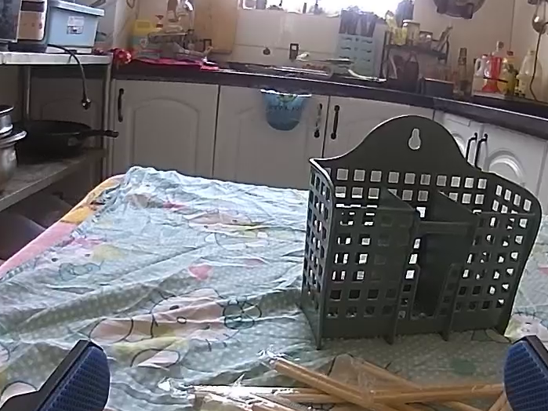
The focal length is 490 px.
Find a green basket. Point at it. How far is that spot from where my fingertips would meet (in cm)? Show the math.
Where the fingertips would meet: pixel (299, 343), depth ≈ 13.1 cm
Green basket: pixel (416, 239), depth ≈ 34.9 cm
Forward = object depth - fingertip depth = 34.9 - 13.1 = 21.8 cm
Right of the fingertips ≈ 8.6 cm
Down from the fingertips ≈ -1.8 cm
Straight-line distance = √(forward² + right² + down²) = √(21.8² + 8.6² + (-1.8)²) = 23.5 cm
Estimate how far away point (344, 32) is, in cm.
222.2
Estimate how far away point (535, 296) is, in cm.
45.8
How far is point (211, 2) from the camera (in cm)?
212.0
